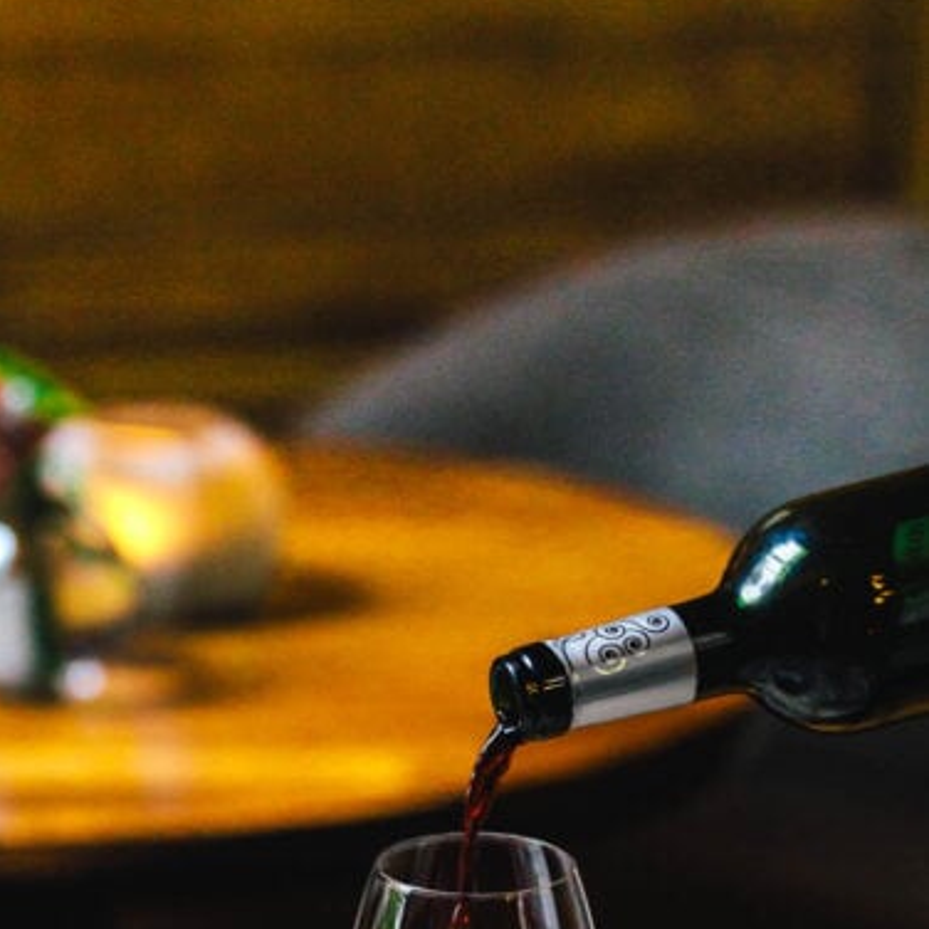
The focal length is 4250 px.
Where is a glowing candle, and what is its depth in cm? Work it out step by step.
Pixel: (176, 502)
Opposite edges: (67, 418), (268, 581)
Apparent size = √((268 - 67)² + (581 - 418)²) = 259 px
Actual size ≈ 13.3 cm
Depth = focal length · actual size / apparent size = 4250 · 13.3 / 259 = 218.2 cm
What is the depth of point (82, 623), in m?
2.039
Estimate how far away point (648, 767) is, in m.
1.951
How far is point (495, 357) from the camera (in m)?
2.987
